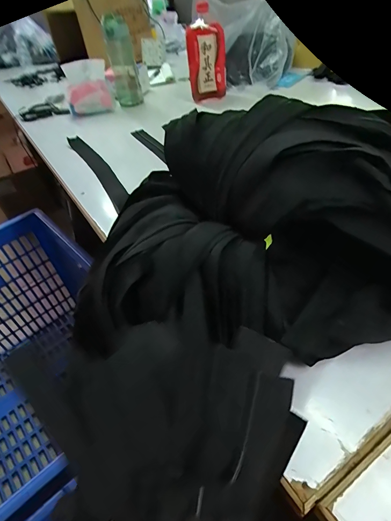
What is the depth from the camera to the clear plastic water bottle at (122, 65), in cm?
85.1
